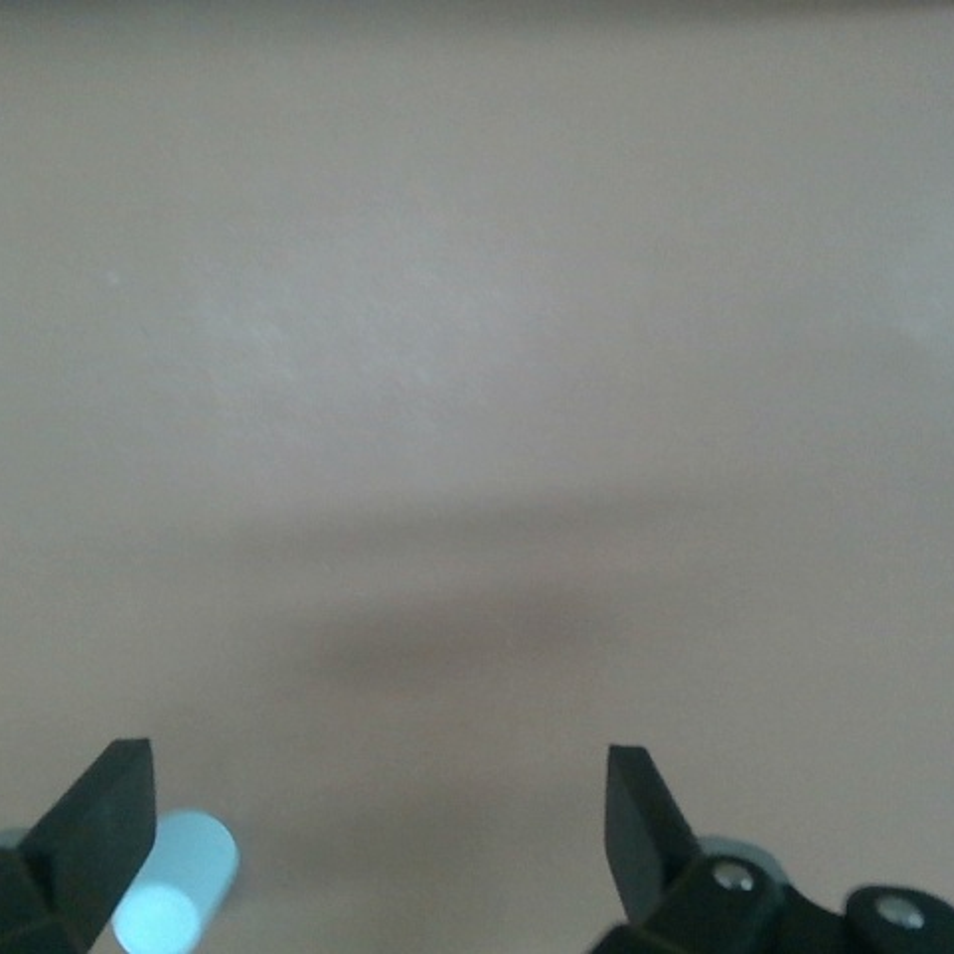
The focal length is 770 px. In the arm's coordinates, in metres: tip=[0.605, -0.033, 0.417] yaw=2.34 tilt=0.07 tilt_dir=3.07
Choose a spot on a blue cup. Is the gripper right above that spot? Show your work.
Blue cup: pixel (173, 887)
Spot straight below the gripper: (389, 521)
Offset right in the picture ≈ -0.135 m
Offset up in the picture ≈ -0.207 m
Picture right, in the arm's axes = (cos(yaw), sin(yaw)) = (cos(2.34), sin(2.34)) = (-0.696, 0.718)
Picture up, in the arm's axes = (-sin(yaw), cos(yaw)) = (-0.718, -0.696)
Move = offset right · picture right + offset up · picture up = -0.135 · (-0.696, 0.718) + (-0.207) · (-0.718, -0.696) = (0.243, 0.047) m
New position = tip + move = (0.605, -0.033) + (0.243, 0.047) = (0.848, 0.014) m
Length of the move = √(0.243² + 0.047²) = 0.248 m
Lined up (within 0.02 m)? 0.248 ≥ 0.02, so no
